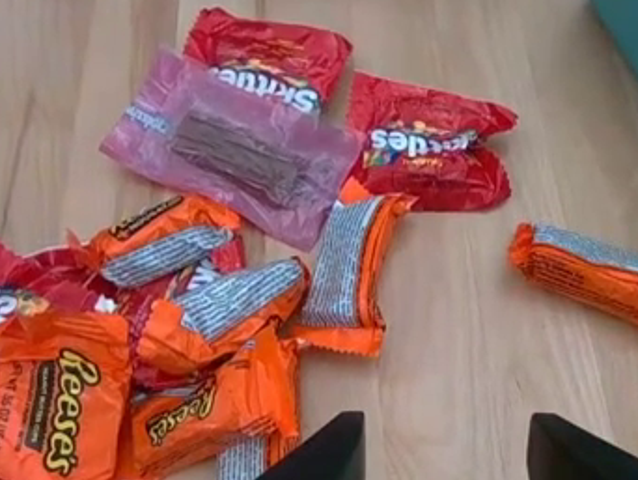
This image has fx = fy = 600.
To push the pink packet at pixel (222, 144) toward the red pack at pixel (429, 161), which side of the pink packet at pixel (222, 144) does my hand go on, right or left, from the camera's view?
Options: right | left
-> left
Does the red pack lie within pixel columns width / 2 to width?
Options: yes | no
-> yes
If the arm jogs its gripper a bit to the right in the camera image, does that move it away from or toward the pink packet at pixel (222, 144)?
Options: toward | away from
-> away from
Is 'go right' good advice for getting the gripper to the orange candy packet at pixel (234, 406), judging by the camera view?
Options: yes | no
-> no
